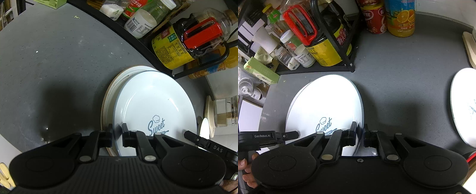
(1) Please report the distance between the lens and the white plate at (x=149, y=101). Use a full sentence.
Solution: The white plate at (x=149, y=101) lies at roughly 204 millimetres from the camera.
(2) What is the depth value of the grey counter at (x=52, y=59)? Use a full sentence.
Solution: The camera is separated from the grey counter at (x=52, y=59) by 154 millimetres.
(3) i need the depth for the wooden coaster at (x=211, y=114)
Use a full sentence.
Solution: The estimated depth of the wooden coaster at (x=211, y=114) from the camera is 394 millimetres.
